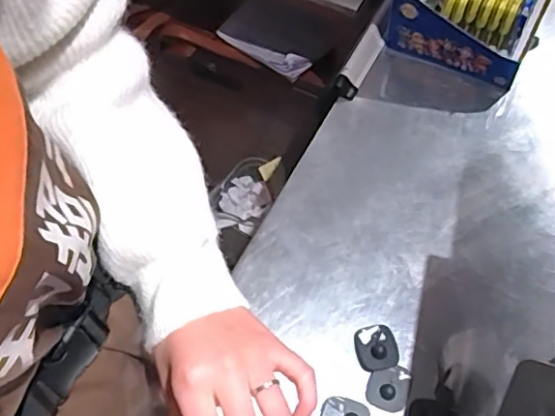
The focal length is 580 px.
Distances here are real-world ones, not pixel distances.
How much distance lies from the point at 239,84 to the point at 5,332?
0.961m

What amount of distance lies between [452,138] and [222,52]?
49.7cm

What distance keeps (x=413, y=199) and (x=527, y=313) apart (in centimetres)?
17.4

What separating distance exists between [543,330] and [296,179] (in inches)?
12.50

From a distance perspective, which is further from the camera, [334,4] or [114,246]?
[334,4]

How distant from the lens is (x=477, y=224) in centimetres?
65.8

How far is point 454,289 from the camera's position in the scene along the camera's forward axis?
2.058 feet

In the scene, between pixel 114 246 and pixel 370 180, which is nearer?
pixel 114 246

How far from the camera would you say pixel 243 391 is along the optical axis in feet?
1.110

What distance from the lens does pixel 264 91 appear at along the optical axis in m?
1.141

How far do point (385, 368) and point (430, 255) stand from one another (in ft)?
0.457

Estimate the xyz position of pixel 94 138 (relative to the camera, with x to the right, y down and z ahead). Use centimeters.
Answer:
(-12.2, -4.6, 38.5)

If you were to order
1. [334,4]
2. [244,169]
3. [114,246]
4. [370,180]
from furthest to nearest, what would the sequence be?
1. [244,169]
2. [334,4]
3. [370,180]
4. [114,246]

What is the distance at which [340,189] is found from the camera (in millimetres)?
695

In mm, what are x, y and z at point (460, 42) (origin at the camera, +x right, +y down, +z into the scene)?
(225, -204, 712)

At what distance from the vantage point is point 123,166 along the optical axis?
1.295 ft

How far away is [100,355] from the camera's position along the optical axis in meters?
0.403

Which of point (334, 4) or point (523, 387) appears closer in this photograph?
point (523, 387)

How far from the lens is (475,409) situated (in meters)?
0.567

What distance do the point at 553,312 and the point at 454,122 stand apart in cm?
26.0

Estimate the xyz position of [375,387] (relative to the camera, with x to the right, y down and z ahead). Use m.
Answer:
(0.097, 0.177, 0.571)

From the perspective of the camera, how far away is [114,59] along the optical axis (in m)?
0.407

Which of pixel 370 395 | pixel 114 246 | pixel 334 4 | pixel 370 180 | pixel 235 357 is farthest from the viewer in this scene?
pixel 334 4
